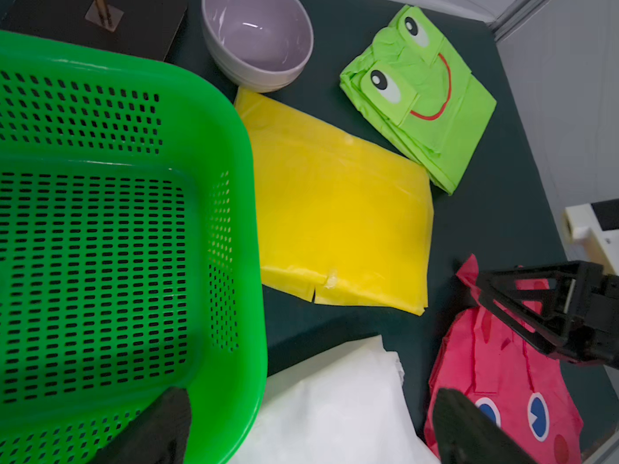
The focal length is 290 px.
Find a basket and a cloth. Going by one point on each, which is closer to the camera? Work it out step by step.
Basket: pixel (79, 252), depth ≈ 24.4 cm
Cloth: pixel (409, 82), depth ≈ 41.9 cm
Depths: 24.4 < 41.9
Closer: basket
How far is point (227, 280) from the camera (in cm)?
21.6
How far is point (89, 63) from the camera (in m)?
0.187
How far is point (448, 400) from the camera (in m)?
0.088
